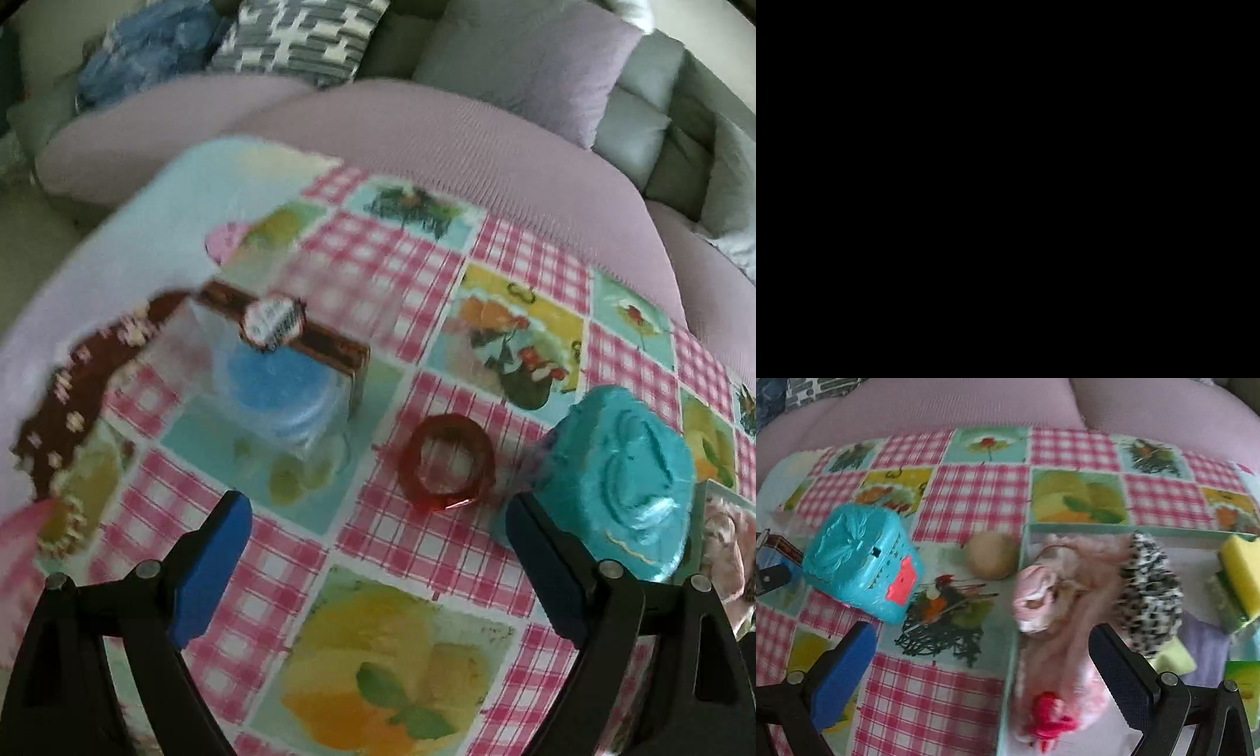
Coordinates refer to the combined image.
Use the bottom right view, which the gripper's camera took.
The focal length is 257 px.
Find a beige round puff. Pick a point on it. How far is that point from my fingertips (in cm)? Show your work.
Where the fingertips would meet: at (982, 618), depth ≈ 12.9 cm
Beige round puff: at (991, 554), depth ≈ 23.3 cm
Ahead = object depth - fingertip depth = 23.3 - 12.9 = 10.4 cm
Right of the fingertips ≈ 0.9 cm
Down from the fingertips ≈ -3.0 cm
Distance = sqrt(ahead^2 + right^2 + down^2) = sqrt(10.4^2 + 0.9^2 + (-3.0)^2) = 10.9 cm
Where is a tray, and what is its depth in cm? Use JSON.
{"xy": [1121, 530], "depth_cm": 20.9}
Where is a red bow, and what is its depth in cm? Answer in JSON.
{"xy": [1050, 717], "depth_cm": 13.2}
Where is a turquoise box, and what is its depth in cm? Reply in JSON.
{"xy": [861, 561], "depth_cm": 16.5}
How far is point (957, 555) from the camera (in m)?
0.258
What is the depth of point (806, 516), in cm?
33.5
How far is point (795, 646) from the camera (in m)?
0.225
